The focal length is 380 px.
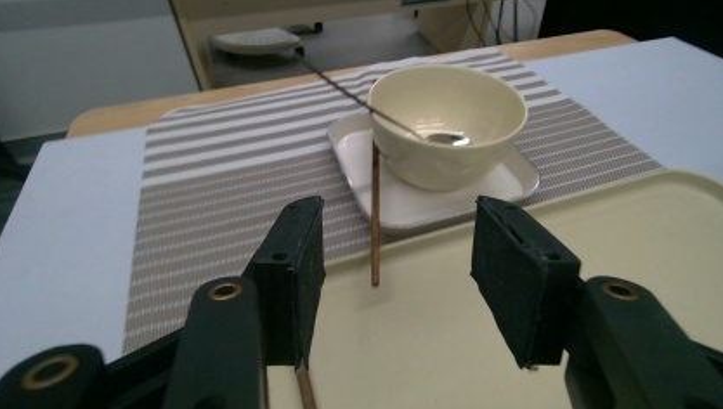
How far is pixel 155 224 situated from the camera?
0.287 metres

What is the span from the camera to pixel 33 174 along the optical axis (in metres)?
0.328

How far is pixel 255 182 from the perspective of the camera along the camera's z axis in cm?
32.0

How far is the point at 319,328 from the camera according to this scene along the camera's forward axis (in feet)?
0.736

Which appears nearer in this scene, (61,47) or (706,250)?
(706,250)

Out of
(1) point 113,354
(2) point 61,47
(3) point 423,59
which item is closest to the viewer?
(1) point 113,354

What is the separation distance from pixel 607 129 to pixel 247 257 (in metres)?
0.366

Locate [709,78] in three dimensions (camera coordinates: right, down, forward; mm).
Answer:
(421, -152, 453)

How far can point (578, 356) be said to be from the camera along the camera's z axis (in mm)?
69

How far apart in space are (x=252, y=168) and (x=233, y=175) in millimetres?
18

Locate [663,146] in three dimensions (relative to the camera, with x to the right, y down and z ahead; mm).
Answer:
(289, -56, 357)

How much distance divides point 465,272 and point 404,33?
6.604 ft

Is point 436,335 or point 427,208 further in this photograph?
point 427,208

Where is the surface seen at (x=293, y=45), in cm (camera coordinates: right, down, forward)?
(-32.1, -75.4, 177.4)

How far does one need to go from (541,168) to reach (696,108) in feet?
0.748

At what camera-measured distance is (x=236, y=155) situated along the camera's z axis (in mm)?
347

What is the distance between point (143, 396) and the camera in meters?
0.060

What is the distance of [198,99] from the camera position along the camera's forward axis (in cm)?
45.5

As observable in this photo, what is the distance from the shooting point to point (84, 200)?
1.001 feet

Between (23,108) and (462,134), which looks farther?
(23,108)

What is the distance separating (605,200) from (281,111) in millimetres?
313

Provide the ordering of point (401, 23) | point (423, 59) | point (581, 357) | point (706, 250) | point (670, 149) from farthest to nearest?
point (401, 23) → point (423, 59) → point (670, 149) → point (706, 250) → point (581, 357)

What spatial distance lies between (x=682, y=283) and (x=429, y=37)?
194.7 cm
